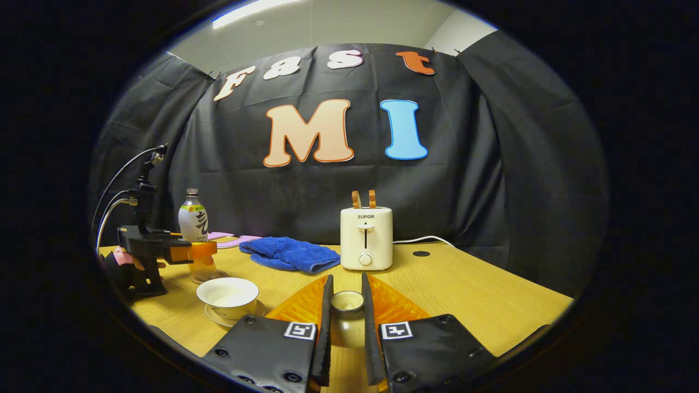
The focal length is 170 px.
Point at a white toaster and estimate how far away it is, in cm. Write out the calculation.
Position in the image: (365, 221)
Edges: (341, 238), (392, 238)
Size in the image = 392 − 341 = 51 px
Physical size ≈ 12.1 cm
Distance = focal length × physical size / size in the image = 170 × 12.1 / 51 = 40.3 cm
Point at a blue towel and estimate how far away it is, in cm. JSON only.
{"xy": [280, 252], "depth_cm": 45.3}
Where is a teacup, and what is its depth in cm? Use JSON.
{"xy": [229, 293], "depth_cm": 15.1}
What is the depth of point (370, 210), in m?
0.38
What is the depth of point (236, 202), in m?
0.69
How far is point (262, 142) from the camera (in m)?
0.66
